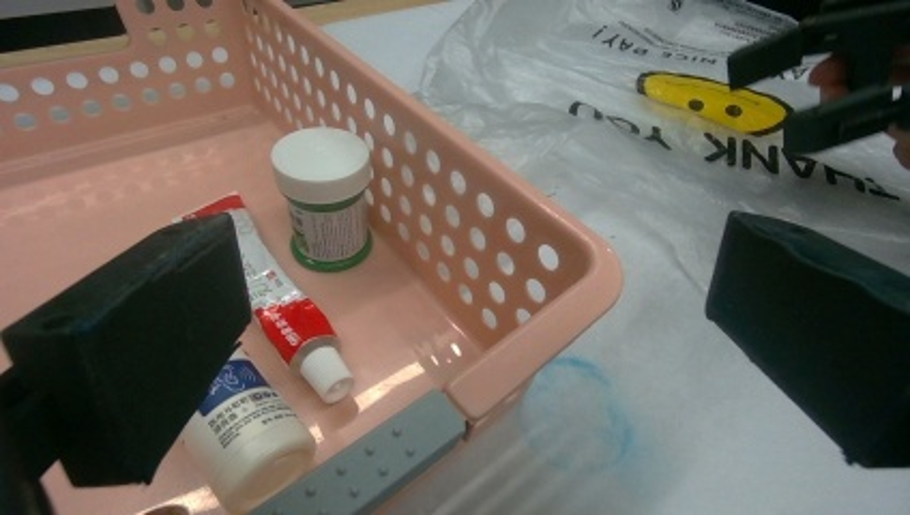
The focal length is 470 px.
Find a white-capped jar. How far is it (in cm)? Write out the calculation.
Location: (320, 155)
Edge pixels: (320, 127), (320, 269)
Span in the image = 269 − 127 = 142 px
Physical span ≈ 6.4 cm
Distance = focal length × physical span ÷ span in the image = 470 × 6.4 ÷ 142 = 21.2 cm
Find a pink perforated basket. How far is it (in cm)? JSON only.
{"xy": [142, 125], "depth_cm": 27.6}
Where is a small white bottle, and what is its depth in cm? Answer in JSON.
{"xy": [247, 440], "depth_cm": 13.6}
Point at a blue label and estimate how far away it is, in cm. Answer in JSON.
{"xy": [239, 378], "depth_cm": 14.9}
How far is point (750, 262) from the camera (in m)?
0.073
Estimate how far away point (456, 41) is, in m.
0.414
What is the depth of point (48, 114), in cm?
24.7
